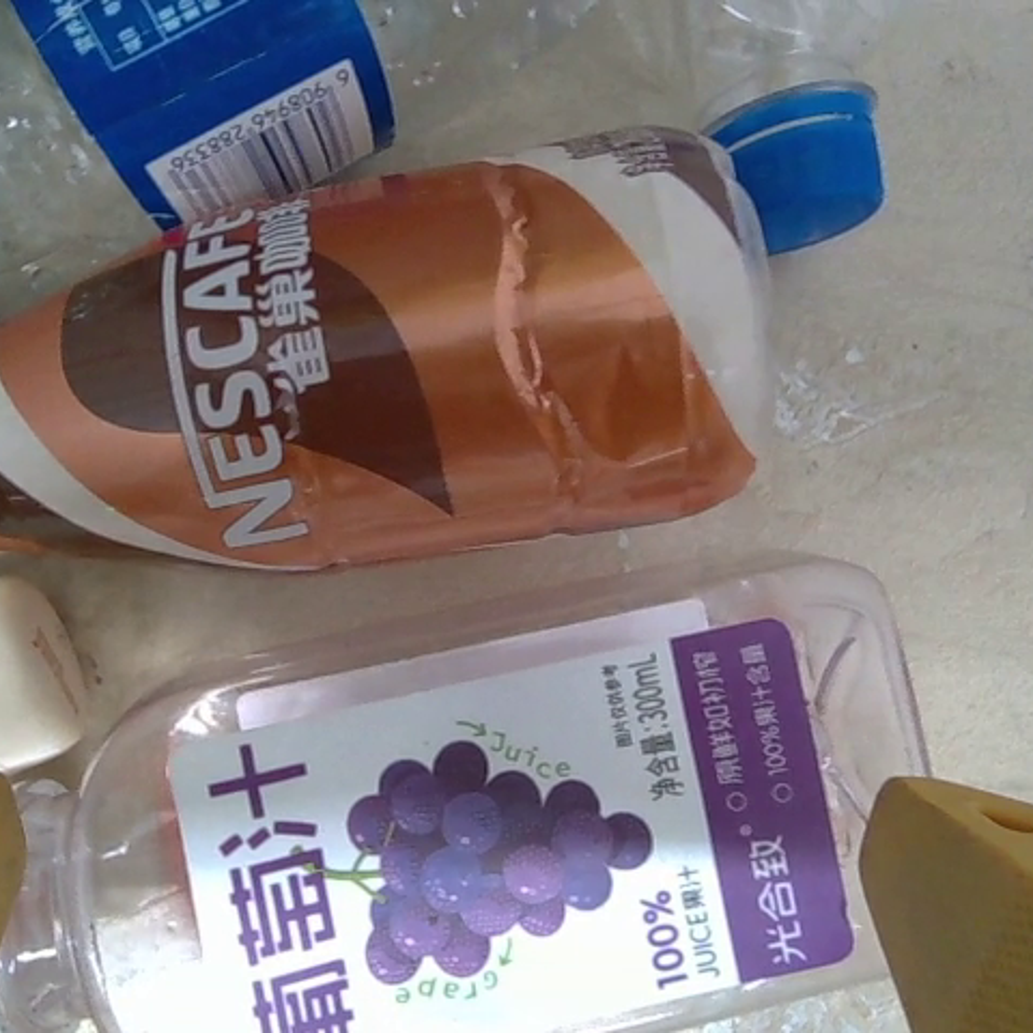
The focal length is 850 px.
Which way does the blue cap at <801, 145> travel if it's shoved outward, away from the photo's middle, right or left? right
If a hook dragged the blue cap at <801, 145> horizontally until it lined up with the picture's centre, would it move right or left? left
